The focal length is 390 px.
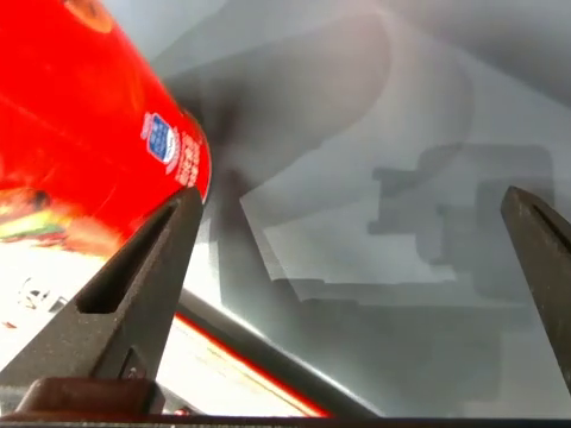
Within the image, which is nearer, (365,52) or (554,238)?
(554,238)

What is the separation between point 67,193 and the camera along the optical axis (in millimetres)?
99

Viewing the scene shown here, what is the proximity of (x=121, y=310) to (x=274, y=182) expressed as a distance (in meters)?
0.088

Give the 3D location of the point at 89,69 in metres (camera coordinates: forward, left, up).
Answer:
(0.092, 0.044, 0.033)

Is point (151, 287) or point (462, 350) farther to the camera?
point (462, 350)

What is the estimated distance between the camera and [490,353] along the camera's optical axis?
0.440 feet

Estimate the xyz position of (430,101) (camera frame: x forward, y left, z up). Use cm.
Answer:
(15.3, -5.8, 4.5)

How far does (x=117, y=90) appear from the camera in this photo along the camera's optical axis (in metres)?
0.101

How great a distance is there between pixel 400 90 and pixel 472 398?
12.0 cm

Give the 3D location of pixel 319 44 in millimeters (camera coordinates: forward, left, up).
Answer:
(162, -14, 71)

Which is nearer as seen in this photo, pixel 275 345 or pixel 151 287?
pixel 151 287

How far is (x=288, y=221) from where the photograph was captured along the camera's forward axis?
0.505ft

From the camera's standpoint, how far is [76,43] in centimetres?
8.7

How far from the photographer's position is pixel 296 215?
0.503 ft

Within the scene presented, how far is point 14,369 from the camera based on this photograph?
0.227ft

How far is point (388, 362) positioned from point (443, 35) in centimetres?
13.4

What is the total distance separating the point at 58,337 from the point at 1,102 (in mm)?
44

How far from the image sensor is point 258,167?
0.158 metres

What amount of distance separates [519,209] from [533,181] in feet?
0.155

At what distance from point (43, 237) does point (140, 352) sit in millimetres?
44

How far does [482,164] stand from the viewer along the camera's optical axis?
14.6cm
